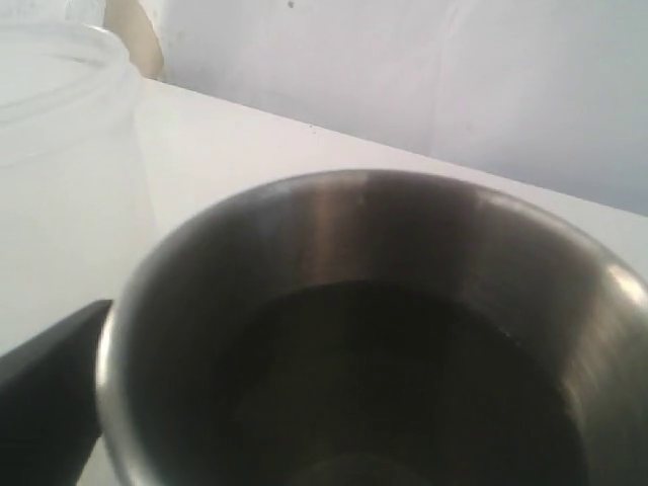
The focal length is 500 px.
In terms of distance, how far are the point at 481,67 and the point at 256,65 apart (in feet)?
0.757

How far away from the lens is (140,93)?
51.5 cm

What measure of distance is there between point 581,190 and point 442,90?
138mm

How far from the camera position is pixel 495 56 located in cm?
38.8

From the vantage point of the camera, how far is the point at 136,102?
0.491m

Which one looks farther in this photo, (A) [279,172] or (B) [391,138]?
(B) [391,138]

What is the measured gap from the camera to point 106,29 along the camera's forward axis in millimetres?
586

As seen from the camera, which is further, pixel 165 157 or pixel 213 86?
pixel 213 86

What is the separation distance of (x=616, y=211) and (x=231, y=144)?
0.289 m

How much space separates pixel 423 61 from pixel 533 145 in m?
0.113

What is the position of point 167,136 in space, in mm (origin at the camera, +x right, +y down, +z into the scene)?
(-135, -72, 434)

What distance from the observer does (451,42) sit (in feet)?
1.314

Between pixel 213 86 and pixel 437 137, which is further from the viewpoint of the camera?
pixel 213 86

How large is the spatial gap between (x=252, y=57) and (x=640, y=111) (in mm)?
348

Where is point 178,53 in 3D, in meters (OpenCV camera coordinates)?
(-0.163, -0.187, 0.567)

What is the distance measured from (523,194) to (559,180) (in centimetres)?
8.4

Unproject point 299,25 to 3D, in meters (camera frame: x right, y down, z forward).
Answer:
(-0.022, -0.180, 0.466)

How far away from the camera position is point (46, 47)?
186 mm

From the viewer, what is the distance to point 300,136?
1.424 ft

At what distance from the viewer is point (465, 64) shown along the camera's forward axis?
40.4 centimetres

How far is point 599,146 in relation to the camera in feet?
1.243
